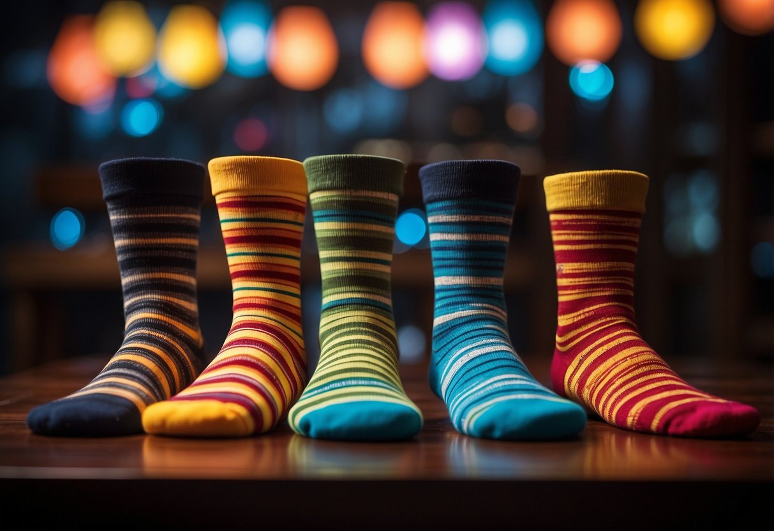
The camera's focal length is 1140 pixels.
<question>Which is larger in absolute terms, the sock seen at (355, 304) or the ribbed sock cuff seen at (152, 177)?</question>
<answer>The sock.</answer>
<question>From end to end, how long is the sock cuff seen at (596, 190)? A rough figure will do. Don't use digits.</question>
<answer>Four inches.</answer>
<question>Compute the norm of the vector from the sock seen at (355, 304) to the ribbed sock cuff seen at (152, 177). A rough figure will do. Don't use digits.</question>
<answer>Eight inches.</answer>
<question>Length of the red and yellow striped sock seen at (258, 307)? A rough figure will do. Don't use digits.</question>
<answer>Ten inches.</answer>
